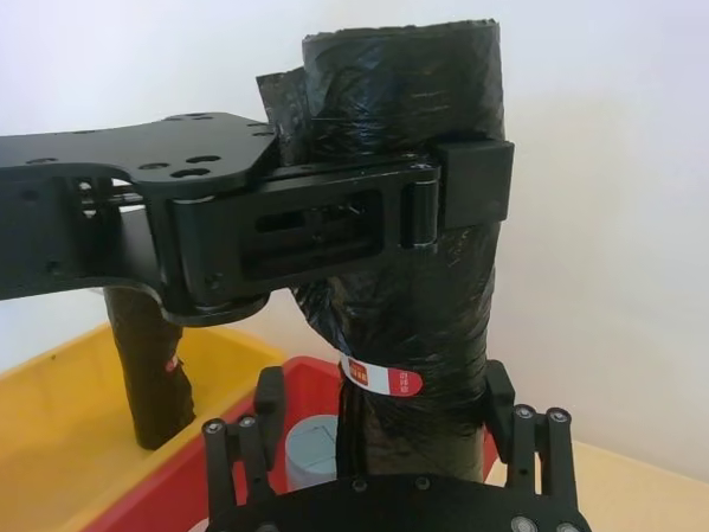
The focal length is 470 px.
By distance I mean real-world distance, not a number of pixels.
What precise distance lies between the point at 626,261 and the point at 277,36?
316 mm

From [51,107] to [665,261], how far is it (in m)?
0.67

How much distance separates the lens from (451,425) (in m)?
0.14

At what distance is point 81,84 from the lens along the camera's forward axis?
1.732 feet

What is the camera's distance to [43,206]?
0.10 m

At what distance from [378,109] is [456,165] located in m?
0.02

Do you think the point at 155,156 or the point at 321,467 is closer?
the point at 155,156

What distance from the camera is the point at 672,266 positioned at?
0.29 meters

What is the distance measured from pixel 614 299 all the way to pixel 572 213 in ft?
0.22

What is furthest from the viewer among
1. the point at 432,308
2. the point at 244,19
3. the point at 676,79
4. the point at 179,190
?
the point at 244,19

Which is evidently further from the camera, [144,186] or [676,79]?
[676,79]

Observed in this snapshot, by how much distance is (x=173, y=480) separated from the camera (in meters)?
0.29

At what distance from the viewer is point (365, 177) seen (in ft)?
0.33

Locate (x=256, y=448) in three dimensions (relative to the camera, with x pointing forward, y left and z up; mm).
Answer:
(122, 26, -48)

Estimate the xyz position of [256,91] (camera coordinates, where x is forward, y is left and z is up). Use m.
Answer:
(0.412, 0.086, 0.153)

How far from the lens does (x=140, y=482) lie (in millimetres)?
277

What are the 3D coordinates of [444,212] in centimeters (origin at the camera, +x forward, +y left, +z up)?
(11.7, -2.3, 1.3)

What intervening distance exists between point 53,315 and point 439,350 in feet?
1.91

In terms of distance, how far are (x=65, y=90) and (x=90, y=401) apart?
367 millimetres

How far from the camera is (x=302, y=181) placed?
9.7 centimetres

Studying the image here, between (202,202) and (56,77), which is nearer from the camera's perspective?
(202,202)

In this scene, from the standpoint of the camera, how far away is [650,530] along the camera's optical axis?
1.015 ft

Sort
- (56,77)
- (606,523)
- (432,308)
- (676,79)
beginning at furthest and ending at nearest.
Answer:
(56,77) > (606,523) > (676,79) > (432,308)
